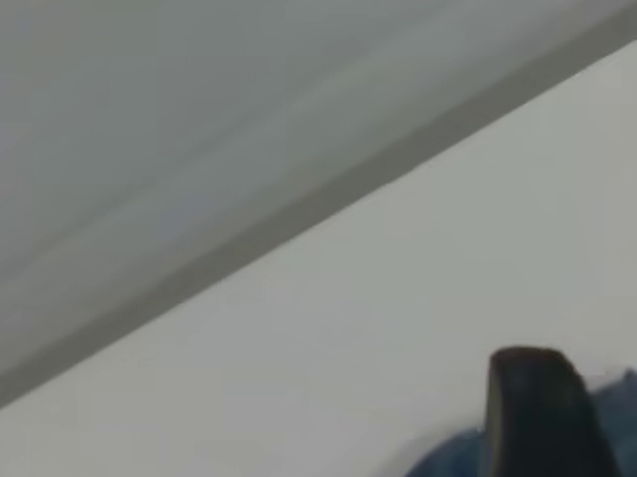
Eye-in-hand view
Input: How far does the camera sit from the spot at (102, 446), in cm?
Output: 67.2
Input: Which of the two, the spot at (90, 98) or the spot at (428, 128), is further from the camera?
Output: spot at (428, 128)
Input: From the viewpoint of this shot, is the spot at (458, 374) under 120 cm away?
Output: yes
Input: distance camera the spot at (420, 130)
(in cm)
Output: 79.2
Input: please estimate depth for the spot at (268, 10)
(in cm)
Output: 61.7
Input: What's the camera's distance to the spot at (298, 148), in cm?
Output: 73.8
